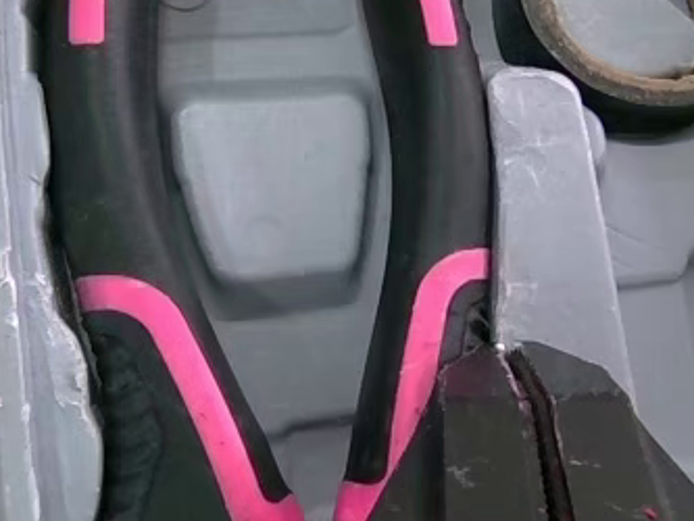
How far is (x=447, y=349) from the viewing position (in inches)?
3.74

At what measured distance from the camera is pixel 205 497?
0.09 meters

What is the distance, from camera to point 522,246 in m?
0.10

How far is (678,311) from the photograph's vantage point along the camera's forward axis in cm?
10.4

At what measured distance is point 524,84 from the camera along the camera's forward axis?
0.11 metres

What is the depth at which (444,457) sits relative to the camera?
0.07 m

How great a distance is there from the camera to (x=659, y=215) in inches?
4.22

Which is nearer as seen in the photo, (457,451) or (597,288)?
(457,451)

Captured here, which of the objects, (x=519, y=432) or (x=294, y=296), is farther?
(x=294, y=296)

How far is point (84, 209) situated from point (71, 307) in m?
0.01

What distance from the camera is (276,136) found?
0.10m

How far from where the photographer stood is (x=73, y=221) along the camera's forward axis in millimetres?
94

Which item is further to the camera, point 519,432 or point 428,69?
point 428,69

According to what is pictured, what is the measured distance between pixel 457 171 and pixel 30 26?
0.05 m

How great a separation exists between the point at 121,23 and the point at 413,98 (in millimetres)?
36

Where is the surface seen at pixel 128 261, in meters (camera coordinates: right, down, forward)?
(-0.024, 0.000, 0.093)

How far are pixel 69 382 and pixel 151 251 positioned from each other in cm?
1.7

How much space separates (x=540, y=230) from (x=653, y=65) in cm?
3.2

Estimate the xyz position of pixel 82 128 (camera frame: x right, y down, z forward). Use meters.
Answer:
(-0.029, -0.015, 0.096)

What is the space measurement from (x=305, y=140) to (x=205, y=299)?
0.92 inches

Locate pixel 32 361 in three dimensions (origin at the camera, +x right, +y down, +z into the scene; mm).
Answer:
(-33, 11, 90)
